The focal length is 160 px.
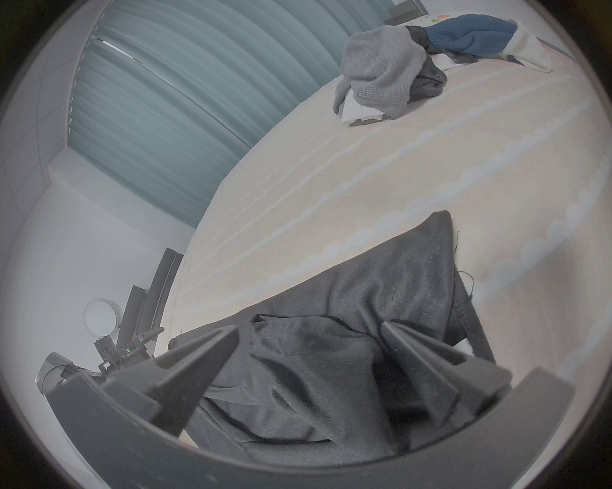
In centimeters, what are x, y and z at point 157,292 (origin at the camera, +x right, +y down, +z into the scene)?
(-184.5, 58.9, 158.0)

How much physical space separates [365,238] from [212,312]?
0.975 ft

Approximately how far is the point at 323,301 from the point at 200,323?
1.026 feet

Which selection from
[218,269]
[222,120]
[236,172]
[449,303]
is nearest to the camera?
[449,303]

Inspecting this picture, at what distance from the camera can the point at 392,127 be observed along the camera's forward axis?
0.179 metres

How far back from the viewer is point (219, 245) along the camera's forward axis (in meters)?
0.420

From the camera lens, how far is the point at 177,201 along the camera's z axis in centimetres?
178.2

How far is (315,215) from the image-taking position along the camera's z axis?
7.89 inches

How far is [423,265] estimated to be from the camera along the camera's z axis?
85 millimetres

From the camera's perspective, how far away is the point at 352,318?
10.4cm

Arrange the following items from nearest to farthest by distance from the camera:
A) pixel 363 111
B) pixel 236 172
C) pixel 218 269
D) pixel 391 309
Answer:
pixel 391 309, pixel 363 111, pixel 218 269, pixel 236 172

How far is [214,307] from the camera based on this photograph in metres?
0.277

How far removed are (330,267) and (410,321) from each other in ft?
0.271

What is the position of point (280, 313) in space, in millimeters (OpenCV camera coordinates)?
(-25, 65, 151)

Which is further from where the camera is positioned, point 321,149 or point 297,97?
point 297,97

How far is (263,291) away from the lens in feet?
0.654

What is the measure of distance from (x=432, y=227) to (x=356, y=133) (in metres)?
0.223

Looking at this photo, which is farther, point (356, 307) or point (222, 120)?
point (222, 120)

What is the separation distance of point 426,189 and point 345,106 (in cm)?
23.4

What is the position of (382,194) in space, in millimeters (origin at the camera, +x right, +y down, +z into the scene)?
(74, -49, 147)

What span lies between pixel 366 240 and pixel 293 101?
142.3cm

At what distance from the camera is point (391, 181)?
14.6cm
